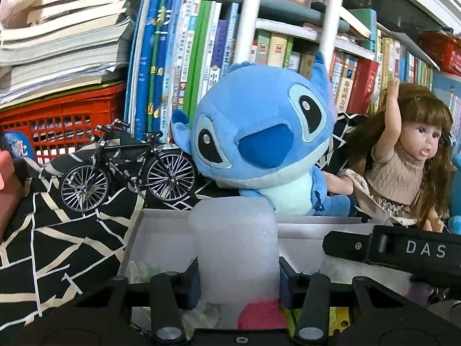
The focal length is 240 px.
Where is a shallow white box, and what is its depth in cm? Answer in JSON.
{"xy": [308, 225], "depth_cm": 25.9}
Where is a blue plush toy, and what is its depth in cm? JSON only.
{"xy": [259, 136], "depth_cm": 19.3}
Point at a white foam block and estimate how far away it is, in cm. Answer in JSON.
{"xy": [235, 246], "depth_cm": 12.0}
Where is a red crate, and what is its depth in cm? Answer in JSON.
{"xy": [58, 120], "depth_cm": 23.2}
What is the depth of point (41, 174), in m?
0.235
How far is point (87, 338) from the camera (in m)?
0.047
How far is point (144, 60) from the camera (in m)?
0.239
